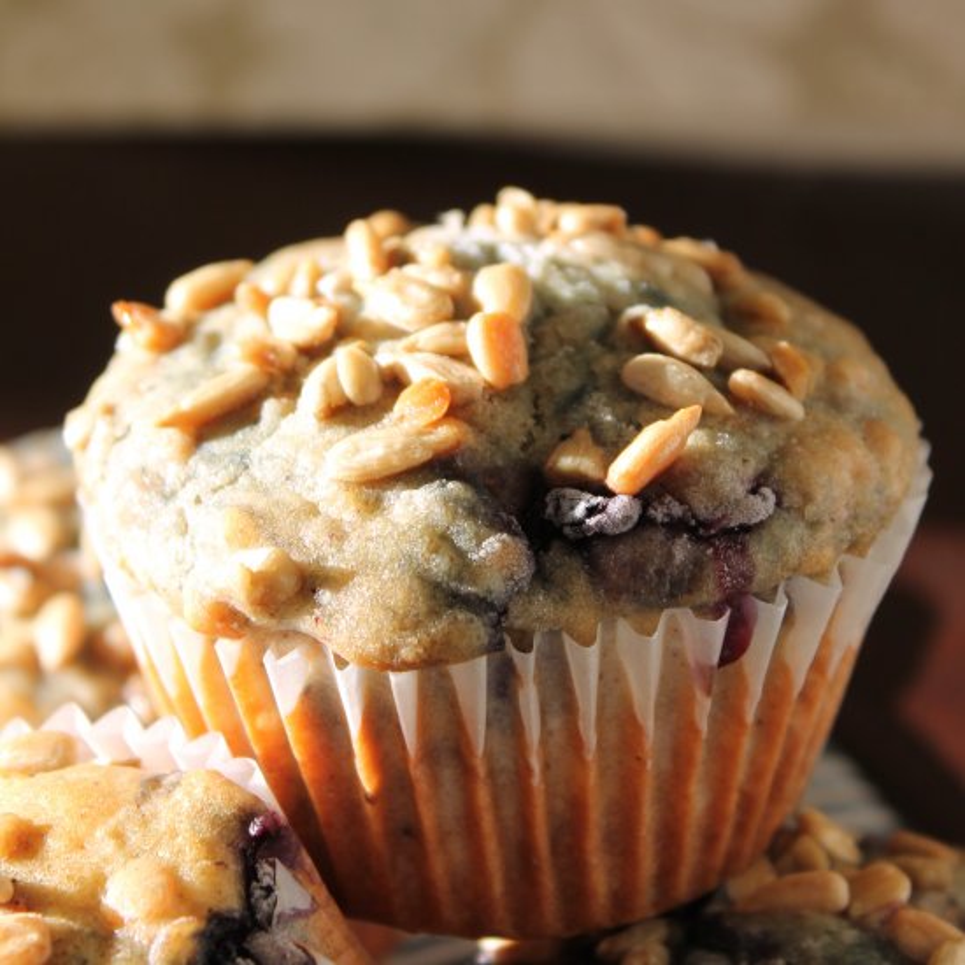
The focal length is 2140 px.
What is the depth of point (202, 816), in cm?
16.6
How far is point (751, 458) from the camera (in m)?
0.172
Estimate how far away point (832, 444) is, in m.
0.176
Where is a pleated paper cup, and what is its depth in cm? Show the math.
Position in the image: (534, 750)
Endpoints: (190, 729), (829, 729)
Apparent size = 829 - 190 = 639 px
Real size: about 5.4 cm
Depth = focal length * real size / apparent size = 2140 * 5.4 / 639 = 18.1 cm
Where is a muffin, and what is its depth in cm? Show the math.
Position in the image: (502, 548)
Endpoints: (67, 436), (860, 632)
Apparent size = sqrt((860 - 67)^2 + (632 - 436)^2) = 817 px
Real size: about 6.7 cm
Depth = focal length * real size / apparent size = 2140 * 6.7 / 817 = 17.5 cm
